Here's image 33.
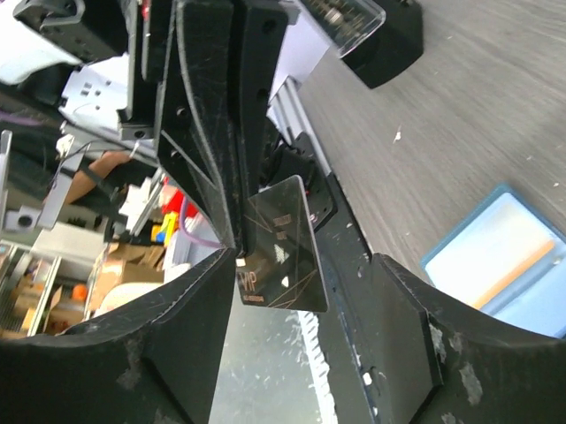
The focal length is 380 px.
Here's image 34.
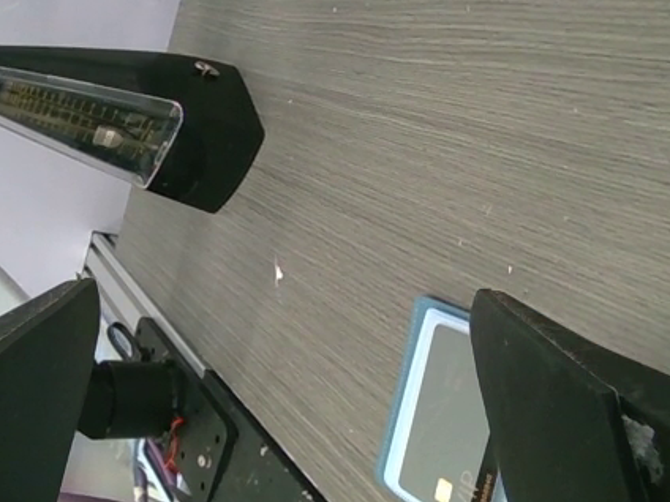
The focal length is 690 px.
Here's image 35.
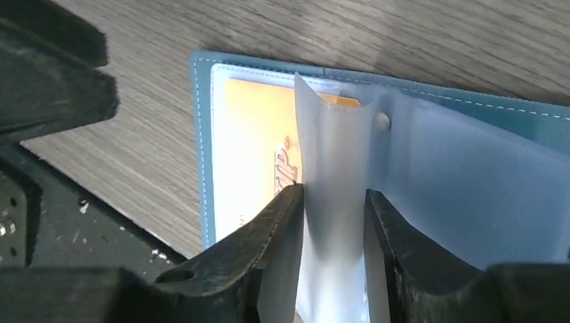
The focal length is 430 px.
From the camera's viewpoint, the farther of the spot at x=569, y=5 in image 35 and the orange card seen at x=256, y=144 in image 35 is the orange card seen at x=256, y=144 in image 35.
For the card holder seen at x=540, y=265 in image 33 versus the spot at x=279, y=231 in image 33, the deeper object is the card holder seen at x=540, y=265 in image 33.
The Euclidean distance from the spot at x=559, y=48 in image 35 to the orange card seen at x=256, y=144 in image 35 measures 10.8 cm.
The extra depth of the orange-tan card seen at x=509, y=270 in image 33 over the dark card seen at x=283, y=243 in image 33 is 9.3 cm.
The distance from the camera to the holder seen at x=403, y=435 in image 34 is 35.4 cm.
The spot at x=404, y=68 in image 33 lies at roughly 48.0 cm from the camera.
